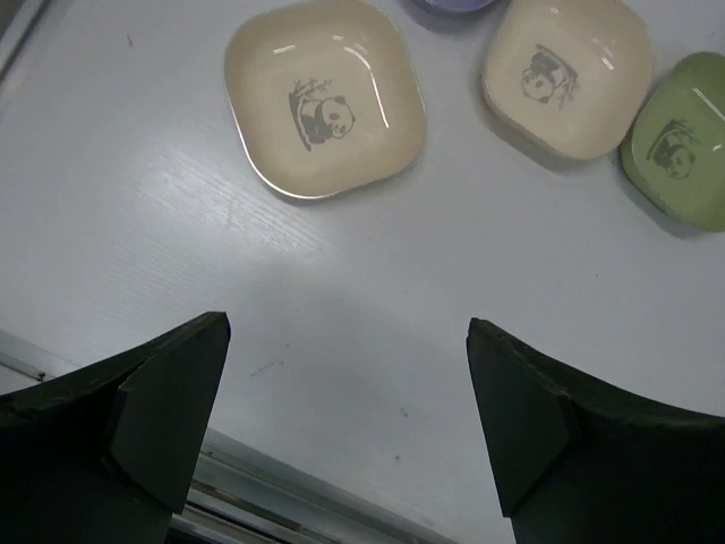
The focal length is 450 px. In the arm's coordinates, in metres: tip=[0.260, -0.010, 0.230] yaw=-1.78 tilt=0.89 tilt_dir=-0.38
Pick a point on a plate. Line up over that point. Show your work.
Plate: at (323, 90)
Spot straight below the gripper: (300, 293)
Error right in the image: about 0.017 m
Error up in the image: about 0.167 m
Image right, in the arm's axes = (cos(yaw), sin(yaw)) = (cos(-1.78), sin(-1.78)) = (-0.208, -0.978)
Image up, in the arm's axes = (-sin(yaw), cos(yaw)) = (0.978, -0.208)
Move = error right * image right + error up * image up = 0.017 * (-0.208, -0.978) + 0.167 * (0.978, -0.208) = (0.160, -0.051) m
Goal = tip + move = (0.260, -0.010) + (0.160, -0.051) = (0.420, -0.061) m
Length of the move = sqrt(0.160^2 + (-0.051)^2) = 0.168 m
Already lined up (within 0.02 m)? 0.168 >= 0.02, so no
